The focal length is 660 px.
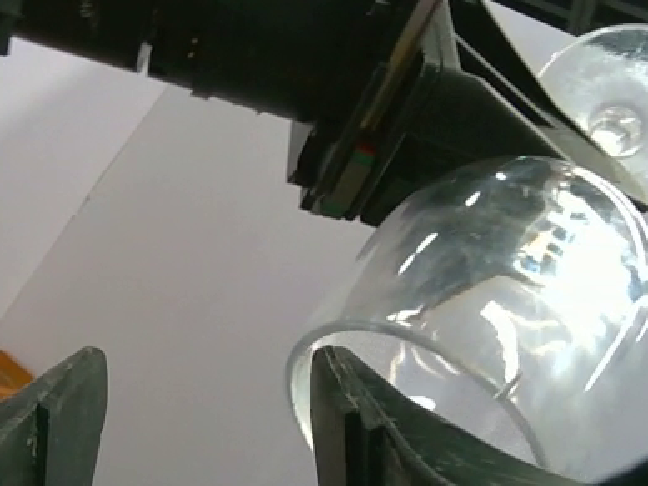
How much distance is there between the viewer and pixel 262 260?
74.7 centimetres

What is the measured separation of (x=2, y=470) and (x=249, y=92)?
0.149m

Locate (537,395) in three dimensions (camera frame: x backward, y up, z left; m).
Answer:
(-0.129, -0.029, -0.040)

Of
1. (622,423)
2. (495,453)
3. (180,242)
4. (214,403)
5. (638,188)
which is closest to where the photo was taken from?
(495,453)

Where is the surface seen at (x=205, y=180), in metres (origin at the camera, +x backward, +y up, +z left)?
(-0.785, 0.075, 0.143)

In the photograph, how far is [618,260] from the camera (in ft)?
0.492

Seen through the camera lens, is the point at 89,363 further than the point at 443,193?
No

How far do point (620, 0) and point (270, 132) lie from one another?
6.563 ft

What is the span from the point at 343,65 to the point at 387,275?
0.078m

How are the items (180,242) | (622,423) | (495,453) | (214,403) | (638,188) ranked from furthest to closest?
(180,242) → (214,403) → (622,423) → (638,188) → (495,453)

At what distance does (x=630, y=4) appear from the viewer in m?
2.343

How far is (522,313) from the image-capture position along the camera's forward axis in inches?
5.34

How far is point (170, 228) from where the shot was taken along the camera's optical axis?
2.539ft

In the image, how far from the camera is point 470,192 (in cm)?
16.8

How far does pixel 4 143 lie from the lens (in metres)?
0.653

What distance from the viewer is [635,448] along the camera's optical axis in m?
0.632

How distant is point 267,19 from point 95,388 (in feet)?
0.377

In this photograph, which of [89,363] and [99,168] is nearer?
[89,363]

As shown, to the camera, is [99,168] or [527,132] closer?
[527,132]

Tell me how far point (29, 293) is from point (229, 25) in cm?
69.1

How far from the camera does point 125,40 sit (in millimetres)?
193

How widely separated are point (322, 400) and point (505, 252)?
0.051 meters

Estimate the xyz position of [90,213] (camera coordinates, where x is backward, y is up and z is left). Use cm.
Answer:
(-79.5, 3.7, 29.1)
